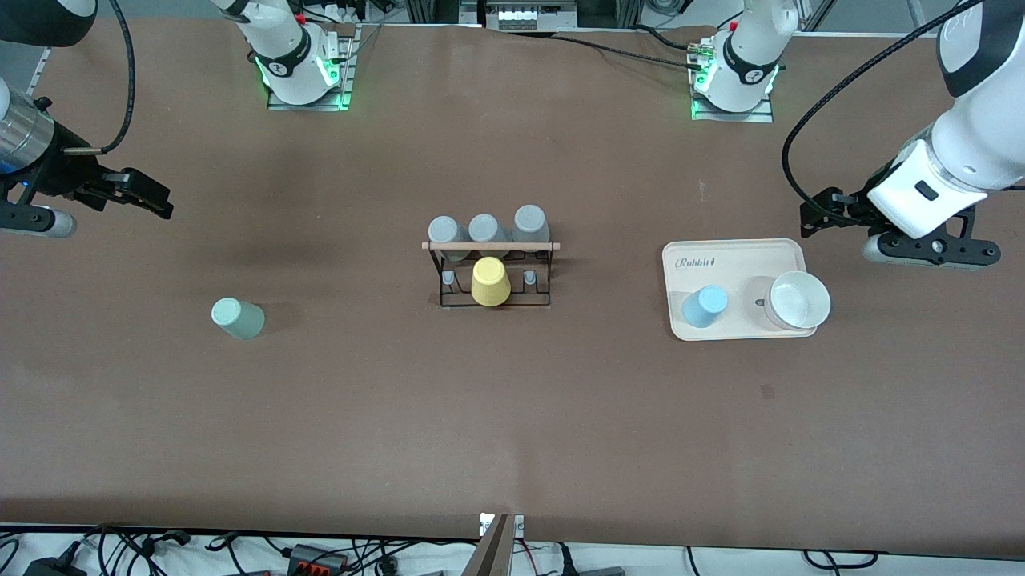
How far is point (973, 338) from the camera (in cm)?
108.3
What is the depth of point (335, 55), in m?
1.291
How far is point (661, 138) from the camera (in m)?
1.239
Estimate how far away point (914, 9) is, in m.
2.435
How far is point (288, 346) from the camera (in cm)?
107.8
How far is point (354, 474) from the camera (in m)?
0.995
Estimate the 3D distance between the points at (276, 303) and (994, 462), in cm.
146.6
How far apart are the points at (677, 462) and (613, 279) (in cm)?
38.7
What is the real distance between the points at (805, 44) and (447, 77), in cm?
90.9
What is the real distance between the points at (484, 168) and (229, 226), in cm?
58.8
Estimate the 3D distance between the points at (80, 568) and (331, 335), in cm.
60.0
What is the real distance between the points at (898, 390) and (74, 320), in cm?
170.7
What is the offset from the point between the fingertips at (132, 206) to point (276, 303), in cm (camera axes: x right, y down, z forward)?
0.7, 14.2, 41.2
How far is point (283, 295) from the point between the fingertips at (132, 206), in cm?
43.6
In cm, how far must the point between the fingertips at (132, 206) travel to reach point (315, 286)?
44.5
